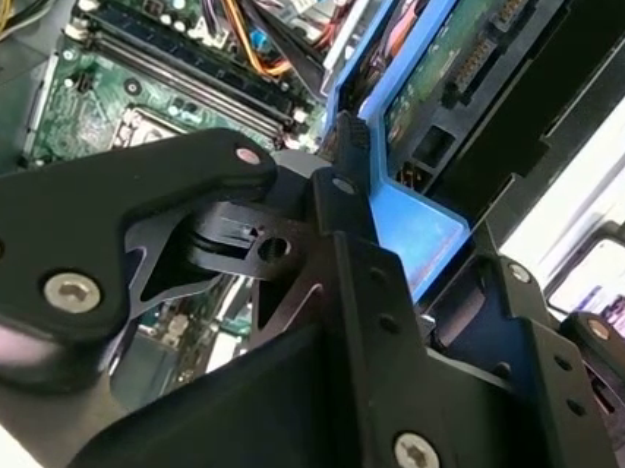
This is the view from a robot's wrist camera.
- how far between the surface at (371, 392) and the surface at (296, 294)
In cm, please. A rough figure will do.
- Close to 3 cm.
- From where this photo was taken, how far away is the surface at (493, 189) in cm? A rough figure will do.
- I'd estimate 13 cm.
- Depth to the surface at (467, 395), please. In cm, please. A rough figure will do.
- Looks like 8 cm.
